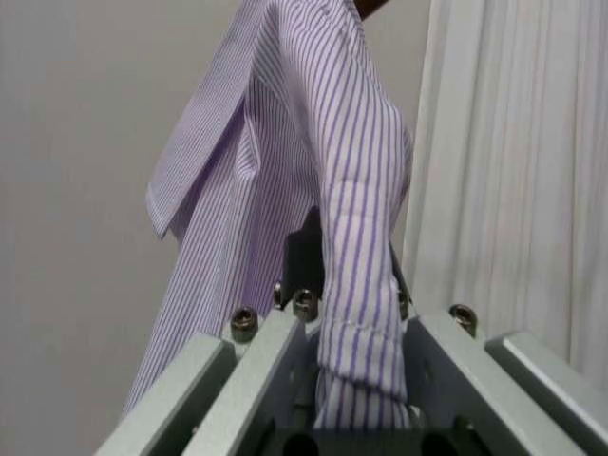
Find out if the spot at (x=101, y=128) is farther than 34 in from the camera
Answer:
no
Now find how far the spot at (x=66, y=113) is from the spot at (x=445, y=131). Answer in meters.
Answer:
about 0.681 m
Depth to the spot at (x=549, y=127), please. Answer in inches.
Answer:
about 19.6 in
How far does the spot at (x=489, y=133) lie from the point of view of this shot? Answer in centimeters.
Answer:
about 55.1 cm
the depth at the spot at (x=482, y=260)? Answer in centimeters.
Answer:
about 53.6 cm
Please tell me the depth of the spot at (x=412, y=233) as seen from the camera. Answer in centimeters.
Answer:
about 65.8 cm
